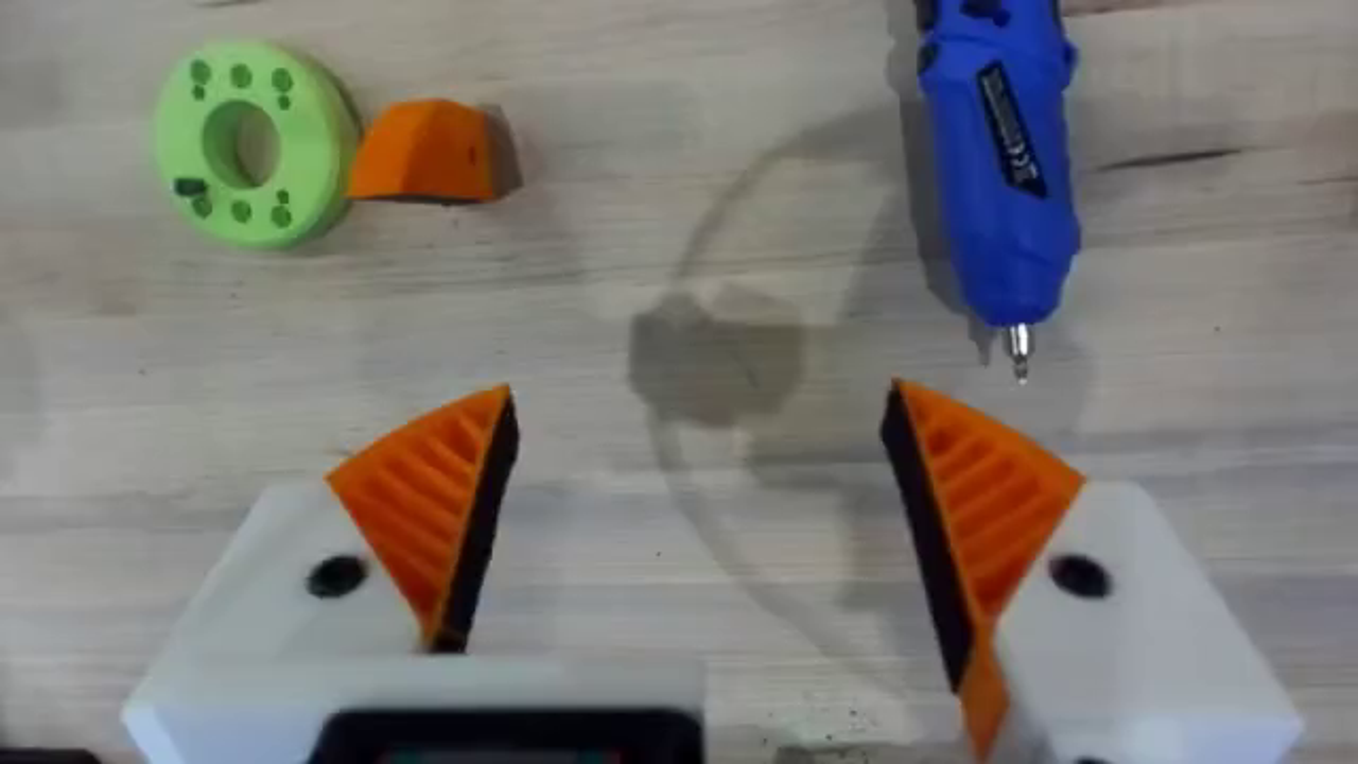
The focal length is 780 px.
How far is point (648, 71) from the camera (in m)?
0.329
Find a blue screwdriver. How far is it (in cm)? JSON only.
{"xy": [998, 51], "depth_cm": 27.3}
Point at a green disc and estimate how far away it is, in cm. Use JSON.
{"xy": [238, 81], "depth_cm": 33.8}
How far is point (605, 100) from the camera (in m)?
0.334
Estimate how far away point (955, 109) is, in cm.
28.1
